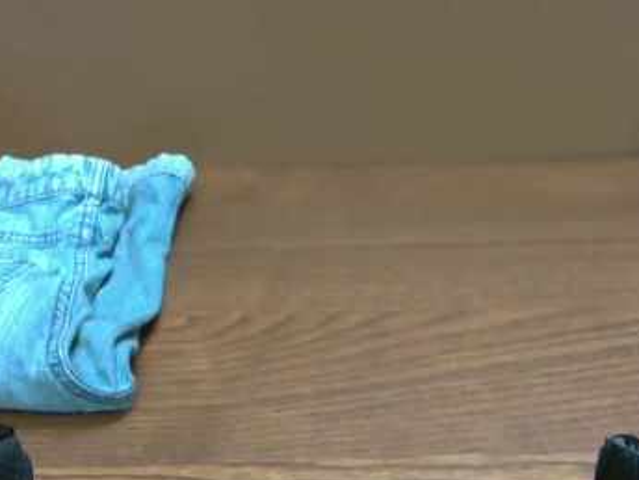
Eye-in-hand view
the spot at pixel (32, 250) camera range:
0.43 m
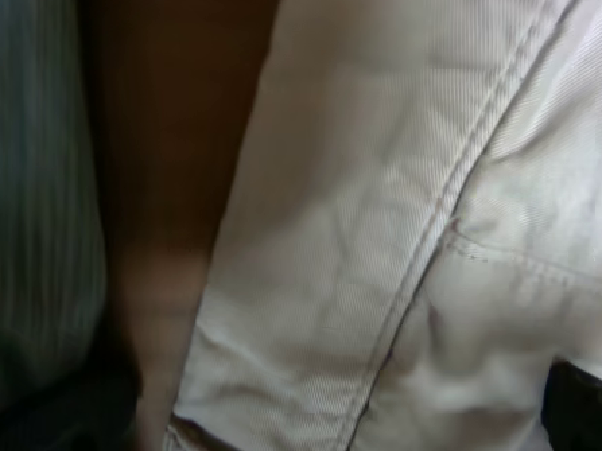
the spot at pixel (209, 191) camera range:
0.09 m
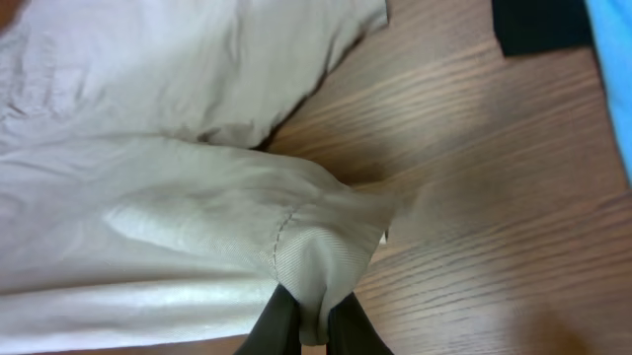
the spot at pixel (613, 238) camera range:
0.26 m
